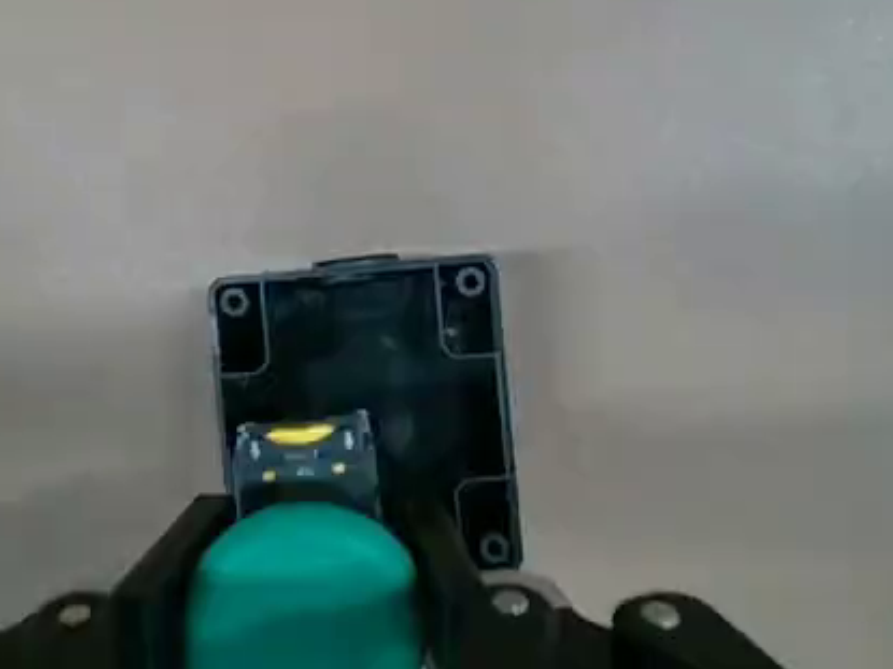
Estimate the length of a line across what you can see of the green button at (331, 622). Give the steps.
True size: about 3.5 cm
Endpoints: (188, 622), (416, 622)
Size in pixels = 416 - 188 = 228 px
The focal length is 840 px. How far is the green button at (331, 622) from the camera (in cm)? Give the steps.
Depth = focal length * true size / size in pixels = 840 * 3.5 / 228 = 12.9 cm
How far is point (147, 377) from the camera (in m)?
0.237
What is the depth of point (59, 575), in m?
0.238
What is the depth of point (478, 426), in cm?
19.7
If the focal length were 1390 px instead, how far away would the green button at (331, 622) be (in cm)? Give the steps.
Depth = focal length * true size / size in pixels = 1390 * 3.5 / 228 = 21.3 cm
